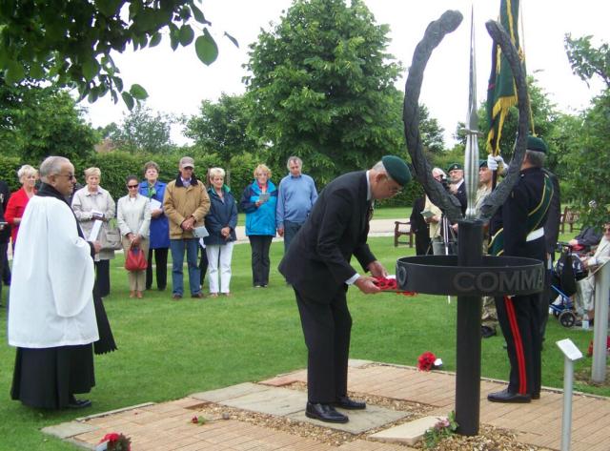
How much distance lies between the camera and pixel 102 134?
34.4 meters

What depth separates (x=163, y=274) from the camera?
43.9ft

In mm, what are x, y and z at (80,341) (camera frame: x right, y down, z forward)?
(-1807, 936, 6250)

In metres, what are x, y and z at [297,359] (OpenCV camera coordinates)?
(-0.08, 1.41, 8.15)

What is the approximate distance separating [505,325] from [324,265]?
1.72m

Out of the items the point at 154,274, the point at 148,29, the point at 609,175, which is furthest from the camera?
the point at 154,274

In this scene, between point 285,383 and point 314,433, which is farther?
point 285,383

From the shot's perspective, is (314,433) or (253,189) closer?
(314,433)

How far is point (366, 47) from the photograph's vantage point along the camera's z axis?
3194 centimetres

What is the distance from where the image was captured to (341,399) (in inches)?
247

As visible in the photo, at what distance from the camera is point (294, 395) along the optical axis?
21.9ft

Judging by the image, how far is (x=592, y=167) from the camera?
22.2 ft

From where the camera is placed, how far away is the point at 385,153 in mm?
32312

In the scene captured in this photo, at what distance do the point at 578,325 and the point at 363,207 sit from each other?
5569 millimetres

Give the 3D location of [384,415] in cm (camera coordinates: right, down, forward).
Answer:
(62, 149, 608)

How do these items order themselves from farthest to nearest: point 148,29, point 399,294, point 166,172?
point 166,172 → point 399,294 → point 148,29

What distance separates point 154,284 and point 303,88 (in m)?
17.8

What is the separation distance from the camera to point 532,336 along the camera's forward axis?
21.3ft

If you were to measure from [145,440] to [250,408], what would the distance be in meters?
1.06

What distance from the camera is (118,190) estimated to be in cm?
3916

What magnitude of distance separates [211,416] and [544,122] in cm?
3305

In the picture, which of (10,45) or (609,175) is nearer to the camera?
(10,45)

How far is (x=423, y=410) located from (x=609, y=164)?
264 cm
